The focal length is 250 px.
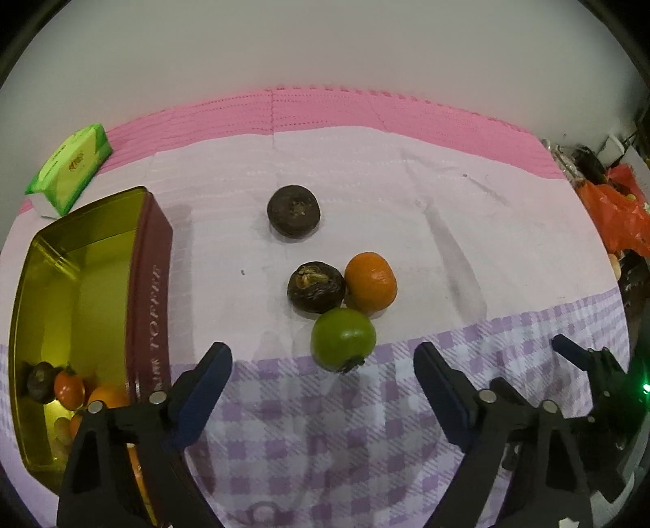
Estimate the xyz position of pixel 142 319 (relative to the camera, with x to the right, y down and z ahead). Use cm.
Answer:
(-10.6, 2.5, 11.7)

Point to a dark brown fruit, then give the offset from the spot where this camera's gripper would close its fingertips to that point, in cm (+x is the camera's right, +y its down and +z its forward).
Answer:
[316, 288], offset (-0.4, -2.8, 1.7)

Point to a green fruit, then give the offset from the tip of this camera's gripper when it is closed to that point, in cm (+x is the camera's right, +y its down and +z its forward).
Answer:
(343, 343), offset (1.1, 0.1, -0.3)

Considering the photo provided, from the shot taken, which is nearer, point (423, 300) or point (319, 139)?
point (423, 300)

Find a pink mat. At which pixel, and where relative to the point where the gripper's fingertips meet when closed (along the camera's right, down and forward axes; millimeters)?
(325,109), offset (3, -262, 158)

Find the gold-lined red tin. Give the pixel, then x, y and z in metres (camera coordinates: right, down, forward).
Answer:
[148, 284], at (-0.112, 0.005, 0.132)

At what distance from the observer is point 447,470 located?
120 mm

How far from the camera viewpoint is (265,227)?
192 millimetres

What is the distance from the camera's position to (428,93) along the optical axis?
337mm

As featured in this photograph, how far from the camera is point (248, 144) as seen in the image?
241 mm

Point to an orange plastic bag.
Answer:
(618, 219)

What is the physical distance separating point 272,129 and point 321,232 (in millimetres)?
164

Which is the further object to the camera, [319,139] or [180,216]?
[319,139]

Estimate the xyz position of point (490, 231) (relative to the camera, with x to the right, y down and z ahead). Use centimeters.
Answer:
(17.0, -4.5, 21.3)

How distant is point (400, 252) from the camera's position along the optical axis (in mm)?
192

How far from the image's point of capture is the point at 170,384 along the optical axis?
130 mm

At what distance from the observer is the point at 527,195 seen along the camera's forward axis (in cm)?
26.1

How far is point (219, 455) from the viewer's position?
4.58 inches

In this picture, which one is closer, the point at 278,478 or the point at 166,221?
the point at 278,478

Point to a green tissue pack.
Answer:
(71, 168)

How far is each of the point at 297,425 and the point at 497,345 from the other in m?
0.15

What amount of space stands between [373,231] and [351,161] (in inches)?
3.50

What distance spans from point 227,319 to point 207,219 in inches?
3.53
